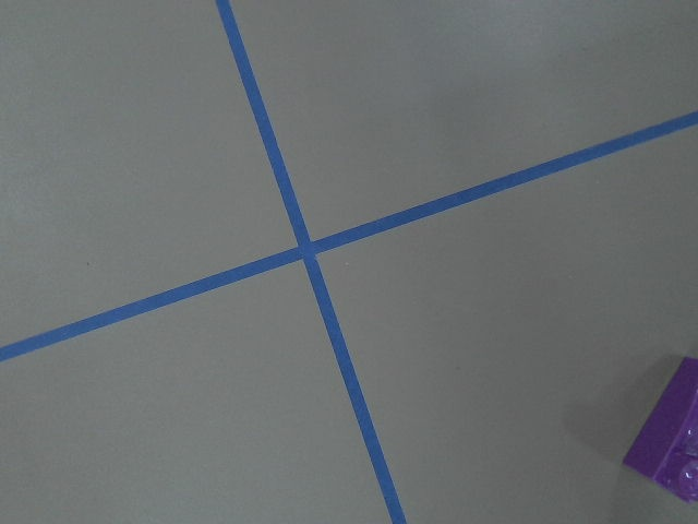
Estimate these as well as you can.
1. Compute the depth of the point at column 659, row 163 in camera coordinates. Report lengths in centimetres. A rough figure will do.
39cm
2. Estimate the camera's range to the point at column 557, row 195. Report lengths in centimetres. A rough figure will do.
39cm
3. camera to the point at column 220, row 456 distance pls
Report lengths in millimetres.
375mm
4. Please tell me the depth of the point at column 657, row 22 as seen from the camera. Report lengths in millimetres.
400mm
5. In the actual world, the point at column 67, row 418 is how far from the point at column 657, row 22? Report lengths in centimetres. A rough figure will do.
55cm
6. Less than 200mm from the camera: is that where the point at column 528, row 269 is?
no
